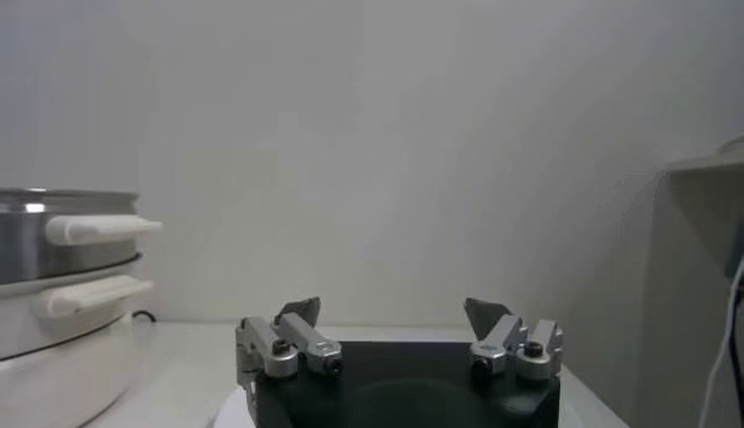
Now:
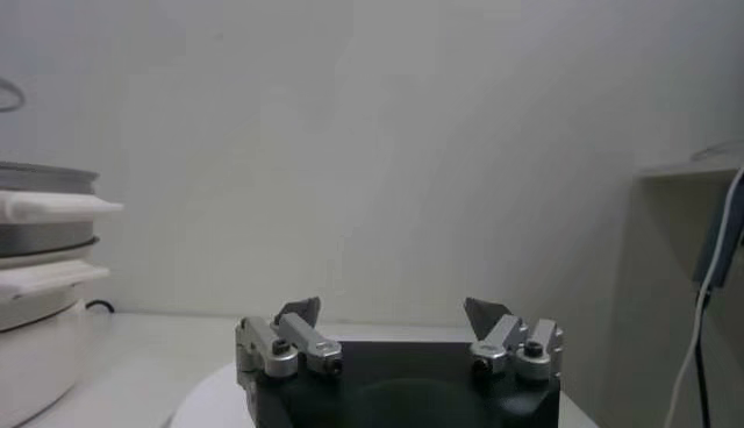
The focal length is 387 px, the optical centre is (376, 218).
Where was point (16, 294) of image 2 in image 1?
[77, 308]
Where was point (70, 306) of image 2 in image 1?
[119, 317]
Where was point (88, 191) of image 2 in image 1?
[131, 211]
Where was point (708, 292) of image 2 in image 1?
[740, 288]
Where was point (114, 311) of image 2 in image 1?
[155, 320]
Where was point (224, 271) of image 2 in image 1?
[256, 280]
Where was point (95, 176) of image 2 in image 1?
[136, 196]
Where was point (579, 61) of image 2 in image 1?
[596, 57]
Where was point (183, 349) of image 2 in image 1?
[220, 355]
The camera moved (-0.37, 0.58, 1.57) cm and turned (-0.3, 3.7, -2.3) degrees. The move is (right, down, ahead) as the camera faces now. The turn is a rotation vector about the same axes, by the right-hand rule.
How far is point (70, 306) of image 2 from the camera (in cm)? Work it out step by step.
Same point in image 1: (119, 317)
Lens distortion: small
Corrected for the turn = (119, 317) rotated by (0.3, -3.7, 2.3) degrees = (78, 308)
Shift in x = 78 - 70 = 8 px, too small to triangulate
Estimated depth ≈ 36.0 cm
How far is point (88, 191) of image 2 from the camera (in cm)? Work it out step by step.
Same point in image 1: (131, 211)
Lens distortion: small
Corrected for the turn = (131, 211) rotated by (0.3, -3.7, 2.3) degrees = (95, 198)
Shift in x = 95 - 88 = 7 px, too small to triangulate
Estimated depth ≈ 36.5 cm
